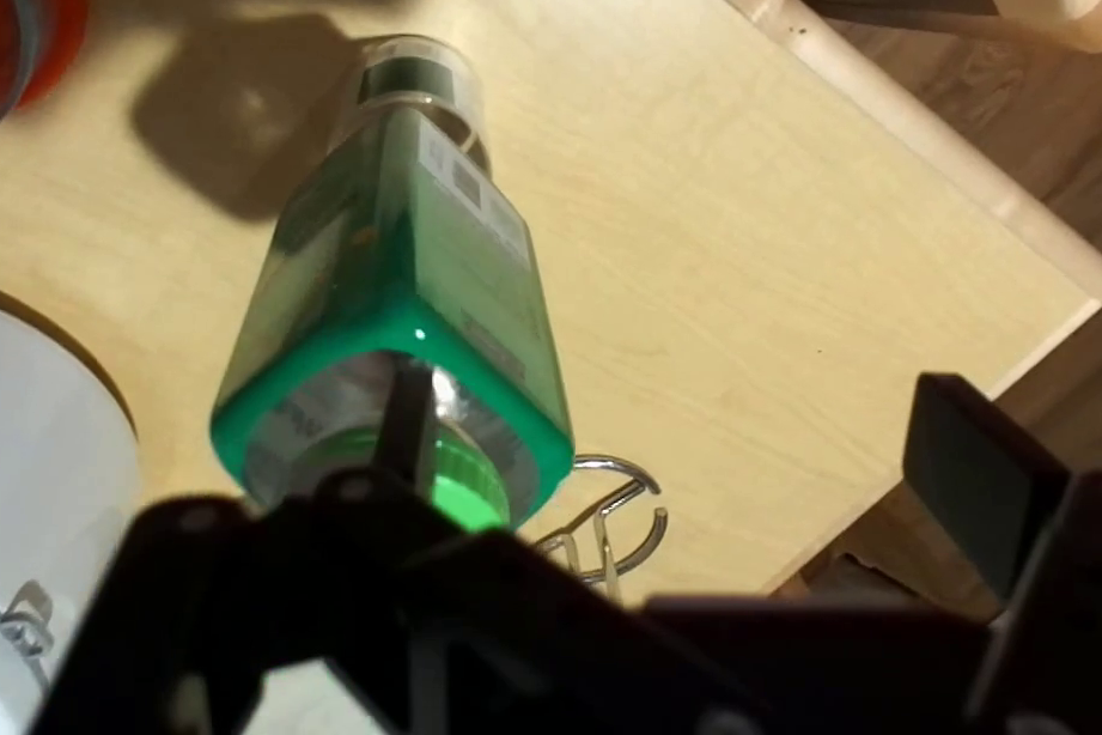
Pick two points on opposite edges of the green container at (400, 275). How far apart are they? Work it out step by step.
Real size ≈ 9.5 cm
Opposite edges: (253, 298), (549, 328)
Apparent size = sqrt((549 - 253)^2 + (328 - 298)^2) = 298 px
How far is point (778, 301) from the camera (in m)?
0.61
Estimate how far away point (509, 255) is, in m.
0.32
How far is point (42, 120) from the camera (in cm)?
50.3
